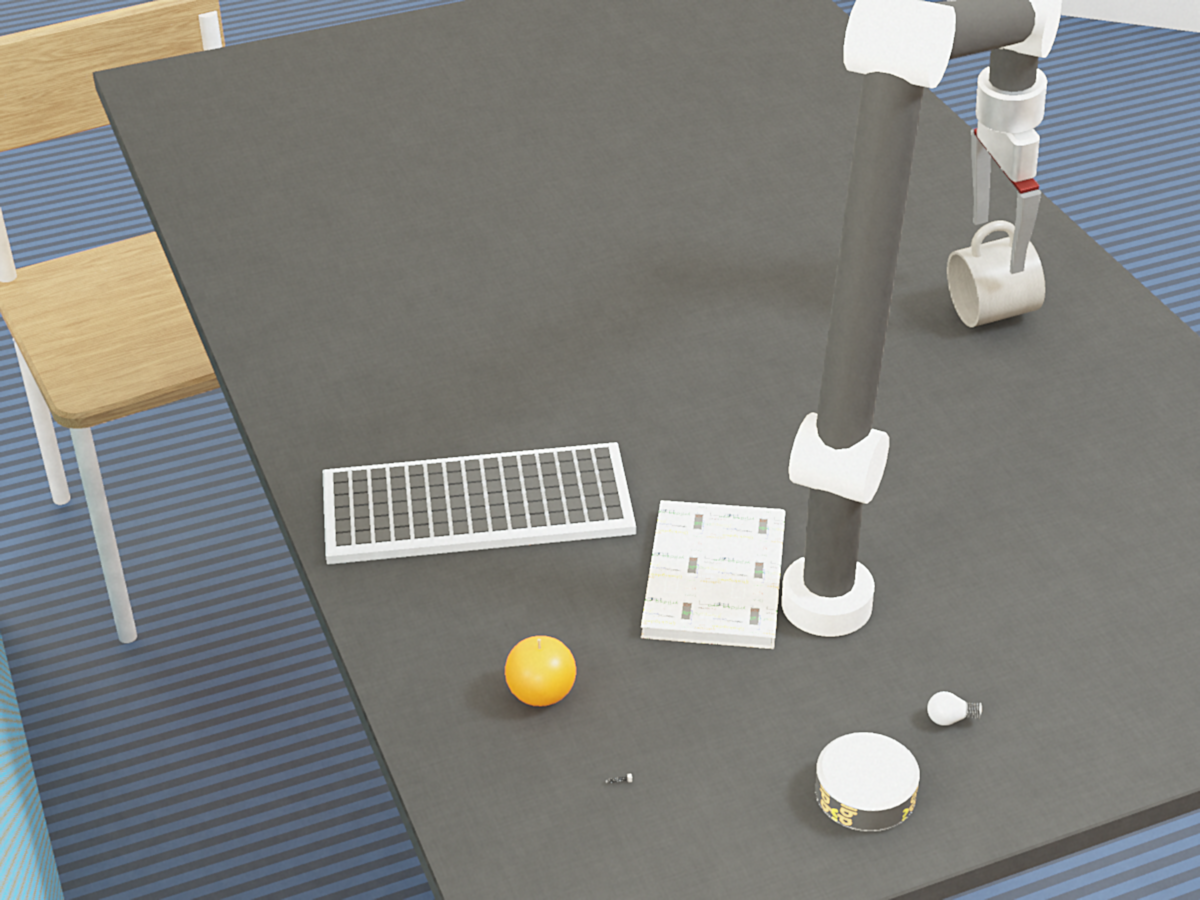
Query: Calculate the distance from the surface at 589,526 to the can located at 867,781. Measure in metres. Roughly is fine. Tell me briefly.
Result: My estimate is 0.4 metres.
Query: Is the mug located at 992,279 or is the bulb located at 951,709 the farther one from the camera? Tell me briefly.
Result: The mug.
Query: Does the camera see the can located at 867,781 from a shorter distance than the surface at 970,317? (yes/no)
Result: yes
Query: Say the depth of the book located at 714,575. Measure in metres. Roughly is fine. Tell me briefly.
Result: Roughly 1.9 metres from the viewpoint.
Query: please estimate depth for the surface at 589,526
Measure in metres. Roughly is fine. Tell me briefly.
Result: Estimated at 1.9 metres.
Query: For this photo, is the surface at 930,538 or the surface at 840,17 closer to the camera? Tell me briefly.
Result: The nearer one is the surface at 930,538.
Query: Is it the surface at 681,748 or the surface at 29,126 that's farther from the camera? Tell me briefly.
Result: The surface at 29,126 is more distant.
